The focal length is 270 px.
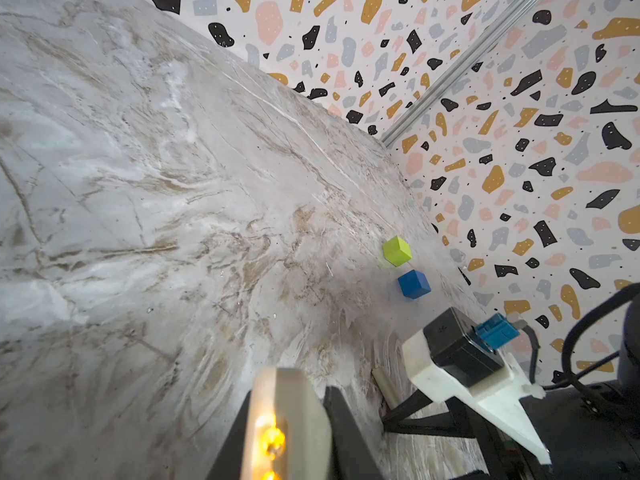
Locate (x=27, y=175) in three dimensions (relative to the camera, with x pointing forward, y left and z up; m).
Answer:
(0.157, 0.191, 0.040)

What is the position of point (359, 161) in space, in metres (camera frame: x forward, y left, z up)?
(0.613, -0.083, 0.159)

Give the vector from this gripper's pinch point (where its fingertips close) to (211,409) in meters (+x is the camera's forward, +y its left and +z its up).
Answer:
(0.073, 0.059, -0.048)

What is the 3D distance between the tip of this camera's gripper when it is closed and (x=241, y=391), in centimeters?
11.2

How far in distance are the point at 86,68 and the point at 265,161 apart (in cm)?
19.6

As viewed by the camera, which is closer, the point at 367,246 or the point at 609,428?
the point at 609,428

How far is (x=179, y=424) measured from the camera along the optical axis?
5.82 inches

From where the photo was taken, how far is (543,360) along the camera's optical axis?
644mm

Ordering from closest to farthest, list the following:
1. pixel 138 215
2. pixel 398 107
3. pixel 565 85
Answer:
pixel 138 215 < pixel 565 85 < pixel 398 107

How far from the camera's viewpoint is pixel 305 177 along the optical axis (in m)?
0.41

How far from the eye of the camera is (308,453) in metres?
0.06

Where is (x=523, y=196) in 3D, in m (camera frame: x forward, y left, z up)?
(0.691, -0.466, 0.092)

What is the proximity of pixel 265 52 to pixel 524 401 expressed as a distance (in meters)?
0.61

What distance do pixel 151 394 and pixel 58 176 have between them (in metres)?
0.15

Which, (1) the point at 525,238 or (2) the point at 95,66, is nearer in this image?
(2) the point at 95,66

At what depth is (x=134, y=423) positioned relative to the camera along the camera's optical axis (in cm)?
13.4

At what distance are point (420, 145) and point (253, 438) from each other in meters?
0.89

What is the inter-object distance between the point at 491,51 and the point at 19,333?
97.4 cm

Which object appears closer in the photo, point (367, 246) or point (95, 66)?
point (95, 66)

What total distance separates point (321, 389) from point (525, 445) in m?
0.14

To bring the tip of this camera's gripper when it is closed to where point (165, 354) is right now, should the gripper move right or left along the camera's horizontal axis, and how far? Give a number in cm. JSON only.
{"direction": "left", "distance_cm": 8.9}

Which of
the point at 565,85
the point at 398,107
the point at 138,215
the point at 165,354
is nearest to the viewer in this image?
the point at 165,354

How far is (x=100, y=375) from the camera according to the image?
13.4cm

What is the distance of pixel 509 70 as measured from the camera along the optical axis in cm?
71.9

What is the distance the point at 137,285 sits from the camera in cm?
17.1

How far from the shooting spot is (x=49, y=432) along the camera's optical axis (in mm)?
111

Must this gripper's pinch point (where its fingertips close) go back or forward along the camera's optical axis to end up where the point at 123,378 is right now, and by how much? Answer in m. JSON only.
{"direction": "forward", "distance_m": 0.049}
